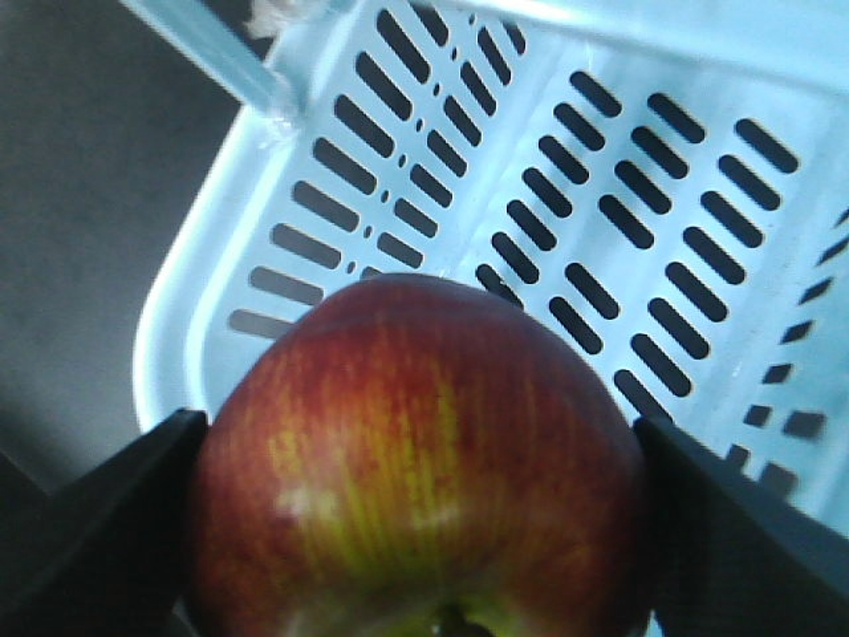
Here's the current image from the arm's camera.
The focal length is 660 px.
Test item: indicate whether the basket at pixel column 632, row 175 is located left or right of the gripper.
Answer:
right
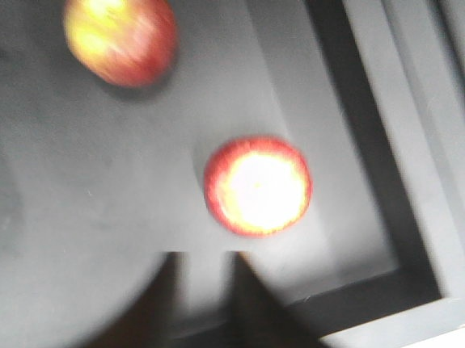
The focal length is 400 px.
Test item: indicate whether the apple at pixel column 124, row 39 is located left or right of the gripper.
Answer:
left
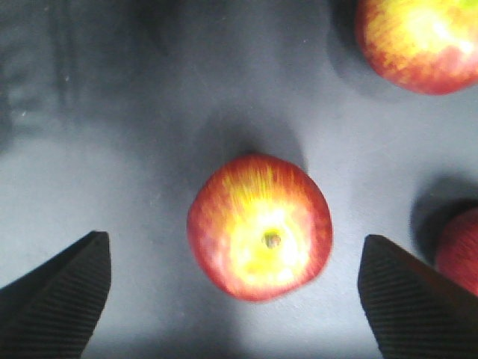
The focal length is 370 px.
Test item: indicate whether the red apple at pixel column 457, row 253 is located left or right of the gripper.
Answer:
right
